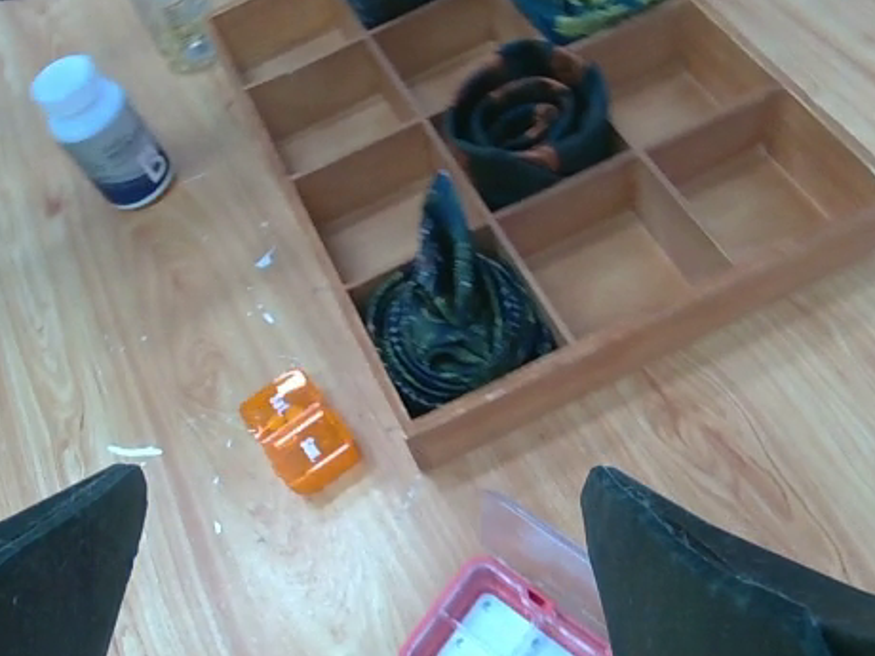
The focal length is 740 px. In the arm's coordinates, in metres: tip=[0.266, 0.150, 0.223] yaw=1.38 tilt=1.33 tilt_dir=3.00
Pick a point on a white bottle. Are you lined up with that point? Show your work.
White bottle: at (97, 126)
Where the gripper would land if lowered vertically: (455, 636)
Gap right in the image ~ -0.197 m
Gap up in the image ~ 0.284 m
Image right, in the arm's axes = (cos(yaw), sin(yaw)) = (cos(1.38), sin(1.38)) = (0.190, 0.982)
Image up, in the arm's axes = (-sin(yaw), cos(yaw)) = (-0.982, 0.190)
Move = gap right * image right + gap up * image up = -0.197 * (0.190, 0.982) + 0.284 * (-0.982, 0.190) = (-0.316, -0.139) m
New position = tip + move = (0.266, 0.150) + (-0.316, -0.139) = (-0.050, 0.011) m
Length of the move = sqrt((-0.316)**2 + (-0.139)**2) = 0.345 m
Lined up (within 0.02 m)? 0.345 >= 0.02, so no
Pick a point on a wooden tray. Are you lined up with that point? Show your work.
Wooden tray: at (738, 194)
Where the gripper would land if lowered vertically: (455, 636)
Gap right in the image ~ 0.165 m
Gap up in the image ~ 0.228 m
Image right, in the arm's axes = (cos(yaw), sin(yaw)) = (cos(1.38), sin(1.38)) = (0.190, 0.982)
Image up, in the arm's axes = (-sin(yaw), cos(yaw)) = (-0.982, 0.190)
Move = gap right * image right + gap up * image up = 0.165 * (0.190, 0.982) + 0.228 * (-0.982, 0.190) = (-0.193, 0.205) m
New position = tip + move = (0.266, 0.150) + (-0.193, 0.205) = (0.073, 0.355) m
Length of the move = sqrt((-0.193)**2 + 0.205**2) = 0.282 m
Lined up (within 0.02 m)? 0.282 >= 0.02, so no
